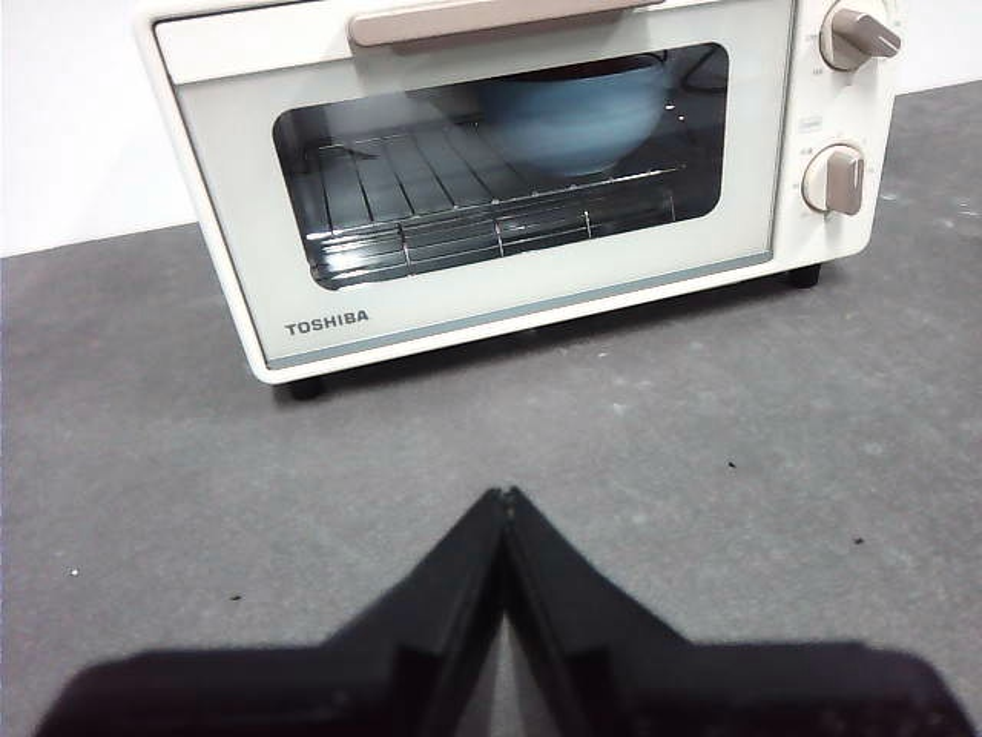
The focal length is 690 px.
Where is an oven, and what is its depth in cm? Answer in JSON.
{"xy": [505, 168], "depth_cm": 34.9}
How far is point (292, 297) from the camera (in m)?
0.354
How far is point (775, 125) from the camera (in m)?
0.369
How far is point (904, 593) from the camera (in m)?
0.249
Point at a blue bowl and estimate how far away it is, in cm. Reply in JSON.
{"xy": [571, 112], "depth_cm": 34.2}
